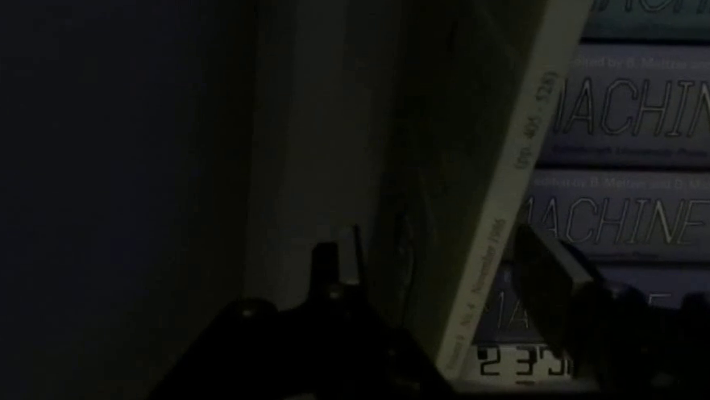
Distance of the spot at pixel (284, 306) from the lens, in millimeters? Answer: Depth: 406 mm.
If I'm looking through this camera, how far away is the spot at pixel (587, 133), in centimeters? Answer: It's roughly 19.2 cm from the lens.
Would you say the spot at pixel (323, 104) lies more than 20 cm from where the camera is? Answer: yes
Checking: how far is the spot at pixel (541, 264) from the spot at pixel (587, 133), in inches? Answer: That's roughly 2.4 in.
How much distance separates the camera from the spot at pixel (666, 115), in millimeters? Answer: Estimated at 189 mm.
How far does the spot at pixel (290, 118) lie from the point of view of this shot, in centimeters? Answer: 35.5 cm or so.
